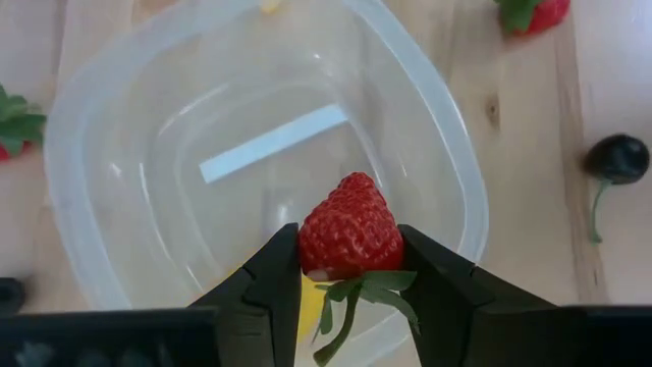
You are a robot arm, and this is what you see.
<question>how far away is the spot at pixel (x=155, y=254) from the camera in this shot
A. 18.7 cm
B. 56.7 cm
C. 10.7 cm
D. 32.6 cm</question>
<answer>A. 18.7 cm</answer>
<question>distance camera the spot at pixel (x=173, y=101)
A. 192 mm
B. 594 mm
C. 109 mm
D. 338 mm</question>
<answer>A. 192 mm</answer>
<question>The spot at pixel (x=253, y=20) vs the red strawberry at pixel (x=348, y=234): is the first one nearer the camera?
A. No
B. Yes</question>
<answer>A. No</answer>
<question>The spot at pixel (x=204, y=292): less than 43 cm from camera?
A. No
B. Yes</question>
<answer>B. Yes</answer>
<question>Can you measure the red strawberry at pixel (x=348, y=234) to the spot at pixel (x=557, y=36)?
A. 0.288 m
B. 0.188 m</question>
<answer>B. 0.188 m</answer>
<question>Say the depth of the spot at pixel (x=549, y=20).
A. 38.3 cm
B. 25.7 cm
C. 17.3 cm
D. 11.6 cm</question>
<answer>C. 17.3 cm</answer>
